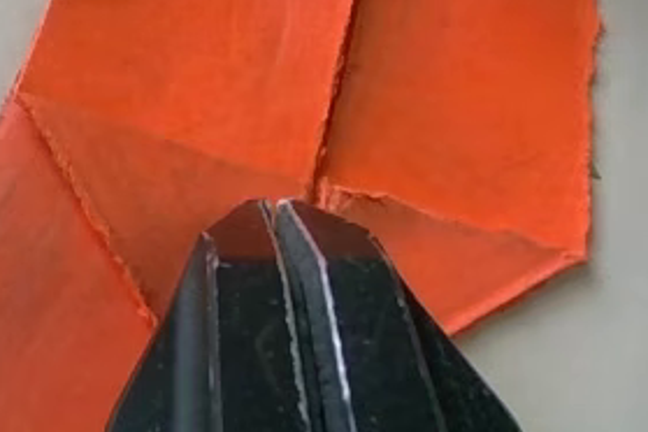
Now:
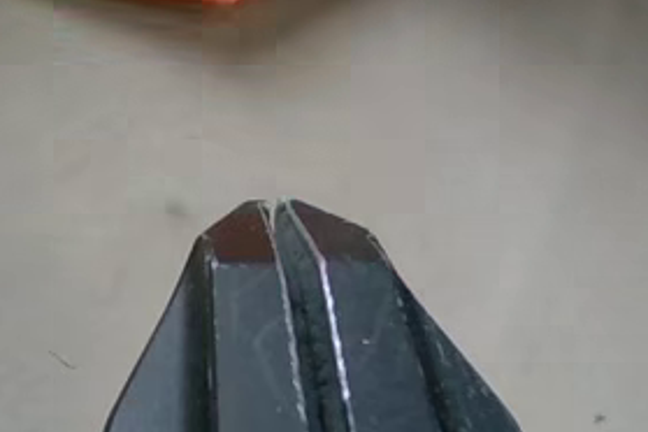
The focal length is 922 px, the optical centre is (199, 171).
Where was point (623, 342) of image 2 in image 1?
out of view
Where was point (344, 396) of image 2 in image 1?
on the gripper
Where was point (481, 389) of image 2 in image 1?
on the gripper
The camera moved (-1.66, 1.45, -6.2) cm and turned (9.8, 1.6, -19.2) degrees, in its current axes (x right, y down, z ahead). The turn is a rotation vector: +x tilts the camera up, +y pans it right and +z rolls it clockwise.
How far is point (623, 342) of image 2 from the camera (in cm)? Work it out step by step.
In image 1: out of view, so can't triangulate
Depth by eye ≈ 18.0 cm
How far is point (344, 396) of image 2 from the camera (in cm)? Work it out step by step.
In image 1: it moves with the camera, so can't triangulate
Depth by eye ≈ 6.4 cm
